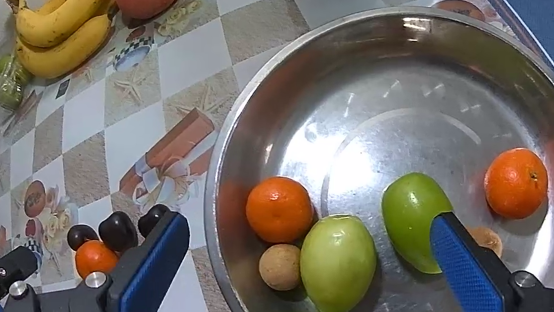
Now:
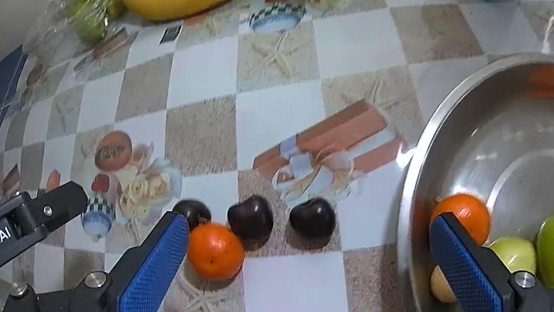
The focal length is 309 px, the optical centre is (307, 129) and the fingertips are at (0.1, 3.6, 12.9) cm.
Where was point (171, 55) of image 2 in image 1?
[62, 107]
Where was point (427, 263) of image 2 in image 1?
[254, 252]
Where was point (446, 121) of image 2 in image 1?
[243, 109]
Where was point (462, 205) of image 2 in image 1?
[271, 189]
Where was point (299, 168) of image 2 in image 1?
[150, 182]
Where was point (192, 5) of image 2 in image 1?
[73, 59]
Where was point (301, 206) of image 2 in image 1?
[146, 214]
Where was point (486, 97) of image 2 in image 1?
[297, 73]
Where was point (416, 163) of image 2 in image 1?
[215, 158]
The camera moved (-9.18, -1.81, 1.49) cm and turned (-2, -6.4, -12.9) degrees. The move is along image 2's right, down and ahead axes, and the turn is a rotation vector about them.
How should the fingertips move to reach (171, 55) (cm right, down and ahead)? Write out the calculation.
Match in image 1: (62, 107)
Lens distortion: too large to triangulate
Estimated depth ≈ 26.5 cm
Right of the camera ≈ -12.8 cm
Down from the camera ≈ -6.9 cm
Offset = (right, down, depth) − fingertips = (-12.8, -6.9, 26.5) − (0.1, 3.6, 12.9) = (-12.9, -10.5, 13.6) cm
Between the fingers? no
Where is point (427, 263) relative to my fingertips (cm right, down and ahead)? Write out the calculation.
Match in image 1: (254, 252)
Lens distortion: too large to triangulate
Estimated depth ≈ 15.0 cm
Right of the camera ≈ 6.6 cm
Down from the camera ≈ 7.4 cm
Offset = (right, down, depth) − fingertips = (6.6, 7.4, 15.0) − (0.1, 3.6, 12.9) = (6.5, 3.8, 2.1) cm
Between the fingers? no
